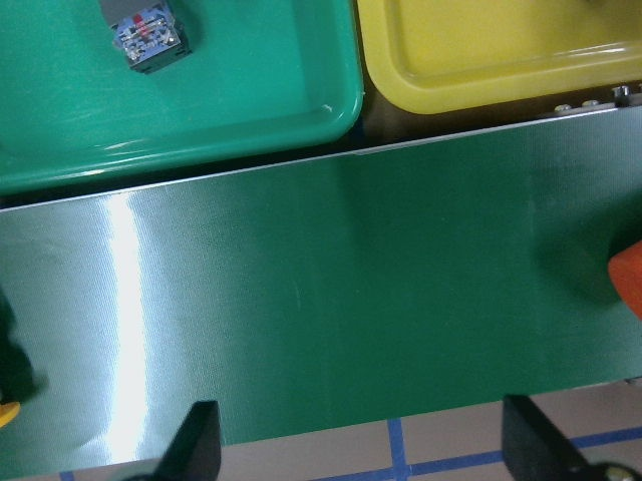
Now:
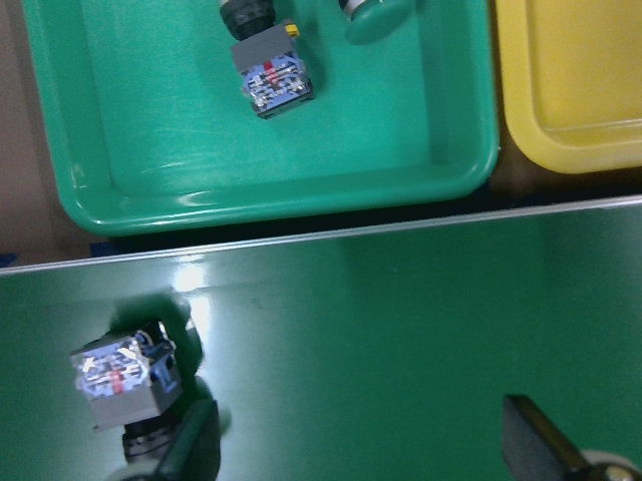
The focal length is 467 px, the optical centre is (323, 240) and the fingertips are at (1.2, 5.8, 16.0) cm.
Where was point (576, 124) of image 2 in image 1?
[433, 69]
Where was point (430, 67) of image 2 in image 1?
[301, 18]
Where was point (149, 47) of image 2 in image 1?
[26, 4]
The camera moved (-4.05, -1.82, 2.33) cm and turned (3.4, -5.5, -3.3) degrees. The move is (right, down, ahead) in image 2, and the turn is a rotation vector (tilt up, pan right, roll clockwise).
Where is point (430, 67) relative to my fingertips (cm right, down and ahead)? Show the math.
Same point in image 1: (301, 18)
Lens distortion: small
Corrected for the turn = (301, 18) rotated by (-3.4, 5.5, 3.3) degrees = (358, 51)
Disparity in x = 358 − 430 = -72 px
Pixels from centre = 358 − 323 = 35 px
Depth = (focal length × move right − pixels from centre × move ahead) / disparity = (467 × (-4.05) − 35 × 2.33) / (-72) = (-1891.35 − 81.55) / (-72) = -1972.9 / (-72) = 27.4 cm
Right of the camera = (x − centre x) × depth / focal length = (430 − 323) × 27.4 / 467 = 6.3 cm
Down from the camera = (y − centre y) × depth / focal length = (67 − 240) × 27.4 / 467 = -10.2 cm
Offset = (right, down, depth) − fingertips = (6.3, -10.2, 27.4) − (1.2, 5.8, 16.0) = (5.1, -16.0, 11.4) cm
Between the fingers? no
